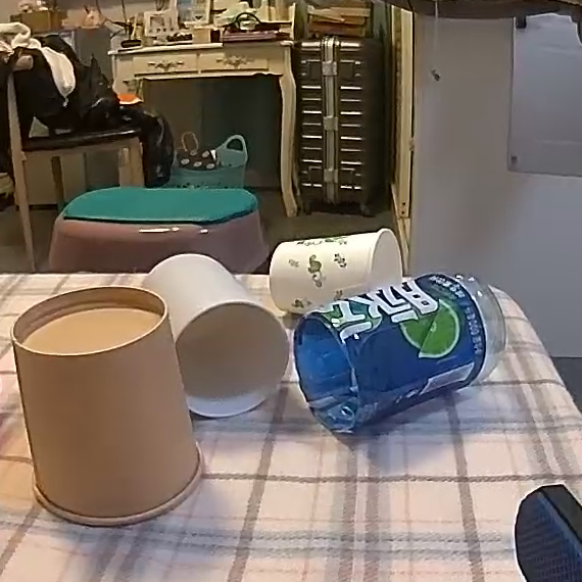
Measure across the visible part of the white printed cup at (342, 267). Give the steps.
True span ≈ 9.5 cm
Opposite edges: (270, 284), (400, 255)
Span in the image = √((400 - 270)² + (284 - 255)²) = 133 px
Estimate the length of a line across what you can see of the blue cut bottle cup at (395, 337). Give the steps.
True span ≈ 7.0 cm
Opposite edges: (372, 286), (425, 402)
Span in the image = √((425 - 372)² + (402 - 286)²) = 128 px
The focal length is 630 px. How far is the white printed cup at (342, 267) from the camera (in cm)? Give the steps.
Distance = focal length × true span / span in the image = 630 × 9.5 / 133 = 45.0 cm
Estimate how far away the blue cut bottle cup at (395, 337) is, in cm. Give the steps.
Distance = focal length × true span / span in the image = 630 × 7.0 / 128 = 34.5 cm
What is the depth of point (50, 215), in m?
2.562
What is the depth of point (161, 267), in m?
0.402
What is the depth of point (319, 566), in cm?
24.7
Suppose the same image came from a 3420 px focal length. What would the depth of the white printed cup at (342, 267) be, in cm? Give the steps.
Distance = focal length × true span / span in the image = 3420 × 9.5 / 133 = 244.3 cm
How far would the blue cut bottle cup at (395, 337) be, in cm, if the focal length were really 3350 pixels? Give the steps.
Distance = focal length × true span / span in the image = 3350 × 7.0 / 128 = 183.2 cm
